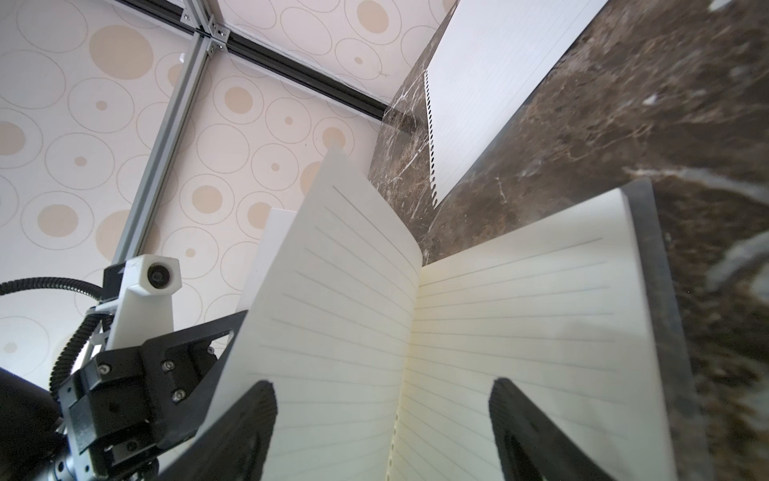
Operator: A horizontal line sweeps up the photo from the bottom edge. Which of the lined page at column 532, row 311 or the lined notebook at column 404, row 395 does it touch first?
Robot: the lined notebook
Operator: With depth measured from the camera, does `depth(the lined notebook at column 404, row 395) > depth(the lined page at column 532, row 311)` hold?
Robot: yes
Operator: Would a right-to-left scan of this photo reach the lined notebook at column 404, row 395 before the lined page at column 532, row 311?
Robot: no
Operator: The arm sets a ruler down so it separates the lined page at column 532, row 311 from the lined notebook at column 404, row 395. Which side of the ruler is the lined notebook at column 404, row 395 on in the image, right or left?
Robot: left
Operator: Relative to the lined notebook at column 404, row 395, does the lined page at column 532, row 311 belong to the foreground or the background of the shot?
Robot: the foreground
